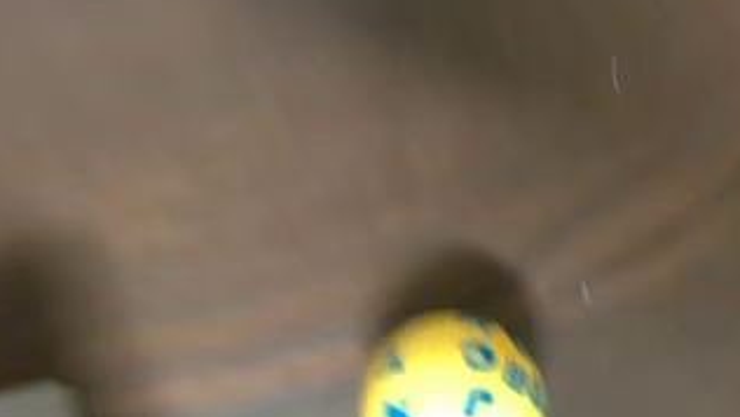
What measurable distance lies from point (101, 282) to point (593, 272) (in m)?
0.205

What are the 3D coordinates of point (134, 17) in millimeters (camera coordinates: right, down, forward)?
(-101, -82, 334)

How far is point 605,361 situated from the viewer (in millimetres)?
304

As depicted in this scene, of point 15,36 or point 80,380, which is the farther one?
point 15,36

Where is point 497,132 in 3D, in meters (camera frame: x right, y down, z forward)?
(0.053, -0.031, 0.319)

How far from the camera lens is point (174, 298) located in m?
0.318

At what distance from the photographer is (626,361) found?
304mm

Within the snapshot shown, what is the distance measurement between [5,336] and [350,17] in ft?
0.652

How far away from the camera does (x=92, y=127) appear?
0.329 meters

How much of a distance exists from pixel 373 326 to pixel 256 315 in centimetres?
4.9

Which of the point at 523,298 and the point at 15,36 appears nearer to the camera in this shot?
the point at 523,298

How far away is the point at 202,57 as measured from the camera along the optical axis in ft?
1.083

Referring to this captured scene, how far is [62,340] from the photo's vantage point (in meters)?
0.318

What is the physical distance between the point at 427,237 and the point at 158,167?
0.118 m

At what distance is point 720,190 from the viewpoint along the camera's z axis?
311 mm

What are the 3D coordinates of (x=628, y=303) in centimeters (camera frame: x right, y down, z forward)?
(10.6, 3.9, 30.7)

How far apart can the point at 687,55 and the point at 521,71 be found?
70 mm

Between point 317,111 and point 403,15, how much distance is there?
0.055 metres

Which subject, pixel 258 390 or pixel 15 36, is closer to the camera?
pixel 258 390

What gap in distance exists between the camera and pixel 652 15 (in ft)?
1.056

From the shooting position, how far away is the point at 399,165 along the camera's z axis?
1.049 ft
